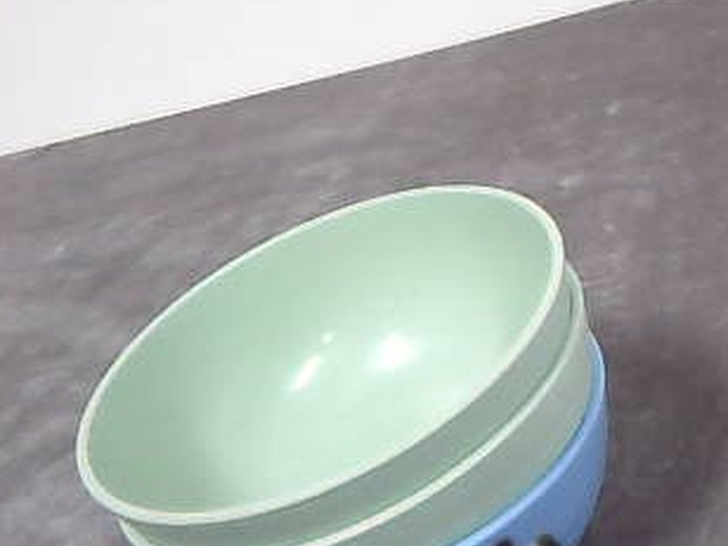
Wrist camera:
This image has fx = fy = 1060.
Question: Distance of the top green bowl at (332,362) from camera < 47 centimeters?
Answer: yes

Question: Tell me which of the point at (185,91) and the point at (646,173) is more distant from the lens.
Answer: the point at (185,91)

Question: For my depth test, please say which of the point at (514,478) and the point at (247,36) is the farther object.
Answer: the point at (247,36)

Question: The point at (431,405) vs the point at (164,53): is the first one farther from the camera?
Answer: no

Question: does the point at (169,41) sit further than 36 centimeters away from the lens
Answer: yes

